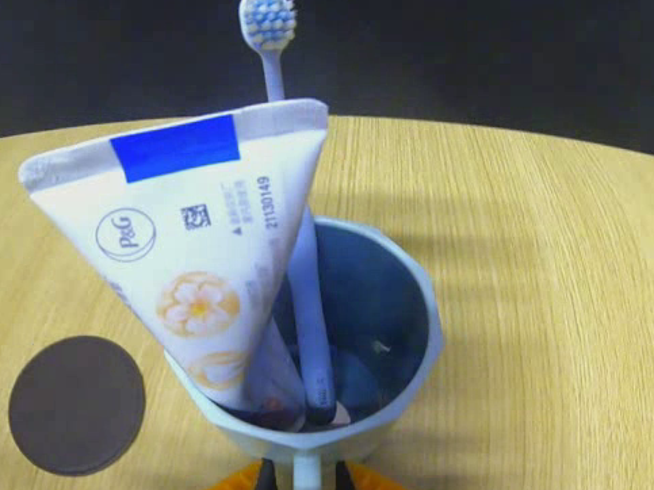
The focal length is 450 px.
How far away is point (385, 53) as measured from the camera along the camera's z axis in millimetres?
319

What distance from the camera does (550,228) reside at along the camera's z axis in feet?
0.899

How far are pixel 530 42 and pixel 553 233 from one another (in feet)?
0.549

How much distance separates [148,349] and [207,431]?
2.48 inches

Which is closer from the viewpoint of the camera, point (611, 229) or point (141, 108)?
point (611, 229)

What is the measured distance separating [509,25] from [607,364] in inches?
10.53

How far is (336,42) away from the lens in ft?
1.033

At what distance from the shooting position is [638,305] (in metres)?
0.229

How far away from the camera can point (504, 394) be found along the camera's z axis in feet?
0.651

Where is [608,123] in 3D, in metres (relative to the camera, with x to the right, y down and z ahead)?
(0.250, -0.133, 0.329)

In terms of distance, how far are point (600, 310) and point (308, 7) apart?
301 millimetres

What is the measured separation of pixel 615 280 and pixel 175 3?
38.2 centimetres

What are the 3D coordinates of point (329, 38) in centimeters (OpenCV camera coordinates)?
(0.6, -18.2, 31.2)

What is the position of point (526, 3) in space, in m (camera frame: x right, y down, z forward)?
(0.146, -0.204, 0.256)

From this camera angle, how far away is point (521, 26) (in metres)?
0.274

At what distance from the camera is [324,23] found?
0.301 meters

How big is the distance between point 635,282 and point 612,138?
18.1cm

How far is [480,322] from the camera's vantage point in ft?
0.747

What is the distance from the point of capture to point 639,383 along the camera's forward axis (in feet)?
0.636
